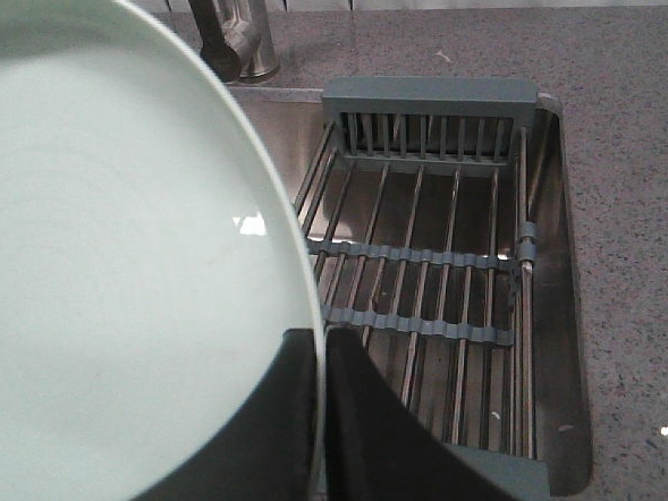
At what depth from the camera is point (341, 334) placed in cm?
11.3

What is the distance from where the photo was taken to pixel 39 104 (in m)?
0.144

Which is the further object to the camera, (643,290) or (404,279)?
(404,279)

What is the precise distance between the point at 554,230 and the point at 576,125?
0.346 ft

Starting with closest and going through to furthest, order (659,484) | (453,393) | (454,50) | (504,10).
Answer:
(659,484), (453,393), (454,50), (504,10)

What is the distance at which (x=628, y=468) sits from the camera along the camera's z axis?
26.0cm

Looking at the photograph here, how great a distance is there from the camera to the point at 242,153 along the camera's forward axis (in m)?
0.133

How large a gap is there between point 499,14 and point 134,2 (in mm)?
455

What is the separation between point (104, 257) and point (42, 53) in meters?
0.054

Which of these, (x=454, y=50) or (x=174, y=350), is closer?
(x=174, y=350)

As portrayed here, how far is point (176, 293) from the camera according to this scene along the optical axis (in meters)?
0.139

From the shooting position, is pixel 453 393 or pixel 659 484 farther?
pixel 453 393

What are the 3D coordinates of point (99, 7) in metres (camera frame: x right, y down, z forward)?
(-0.053, -0.055, 0.124)

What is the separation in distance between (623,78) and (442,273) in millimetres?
247

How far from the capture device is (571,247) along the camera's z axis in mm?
360

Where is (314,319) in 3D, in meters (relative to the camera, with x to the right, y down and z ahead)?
(-0.004, 0.015, 0.122)

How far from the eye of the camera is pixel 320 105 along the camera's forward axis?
1.736 feet

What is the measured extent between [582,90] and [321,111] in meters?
0.226

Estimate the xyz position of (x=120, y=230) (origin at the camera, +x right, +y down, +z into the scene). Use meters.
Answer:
(-0.054, -0.005, 0.141)

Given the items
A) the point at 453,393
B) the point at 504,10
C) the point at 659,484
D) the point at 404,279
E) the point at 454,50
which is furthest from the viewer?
the point at 504,10

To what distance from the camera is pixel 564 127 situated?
1.441 feet

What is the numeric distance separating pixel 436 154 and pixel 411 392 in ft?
0.852

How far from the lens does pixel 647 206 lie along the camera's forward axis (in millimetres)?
369
